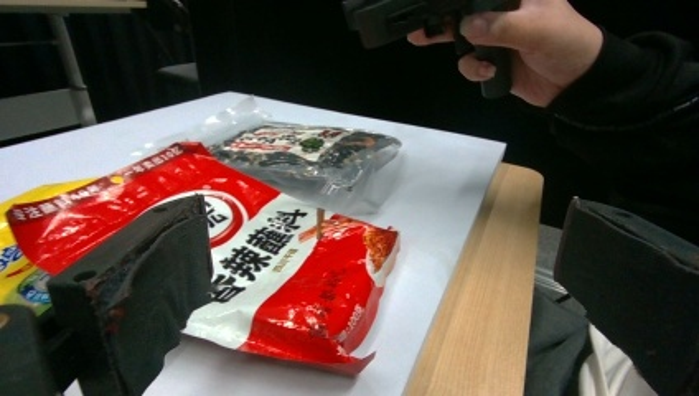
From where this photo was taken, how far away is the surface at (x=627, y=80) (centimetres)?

Approximately 25.6 cm

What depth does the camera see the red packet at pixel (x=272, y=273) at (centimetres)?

Approximately 22.2 cm

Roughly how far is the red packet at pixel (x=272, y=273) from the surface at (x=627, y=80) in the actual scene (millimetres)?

Approximately 283 mm

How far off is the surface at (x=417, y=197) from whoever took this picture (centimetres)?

Approximately 35.2 cm

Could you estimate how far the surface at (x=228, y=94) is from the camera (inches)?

Approximately 25.6 in

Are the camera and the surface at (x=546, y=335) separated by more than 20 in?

No

